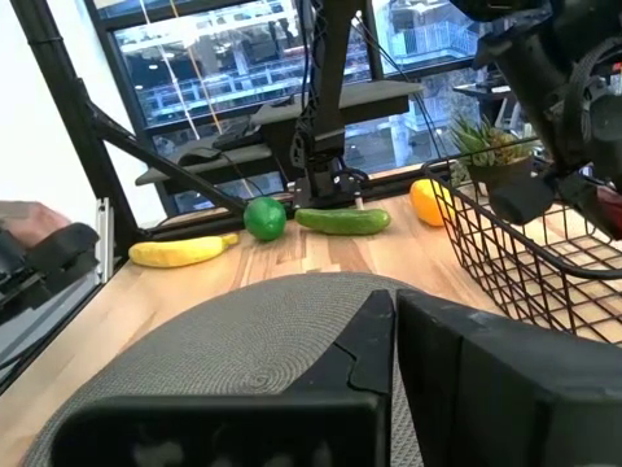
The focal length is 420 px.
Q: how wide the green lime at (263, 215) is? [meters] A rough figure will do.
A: 0.07
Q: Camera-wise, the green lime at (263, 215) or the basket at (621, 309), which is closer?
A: basket
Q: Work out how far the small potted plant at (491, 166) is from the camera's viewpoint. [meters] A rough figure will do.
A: 0.63
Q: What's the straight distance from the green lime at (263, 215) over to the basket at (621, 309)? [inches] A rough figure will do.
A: 19
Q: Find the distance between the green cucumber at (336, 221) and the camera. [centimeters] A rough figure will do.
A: 63
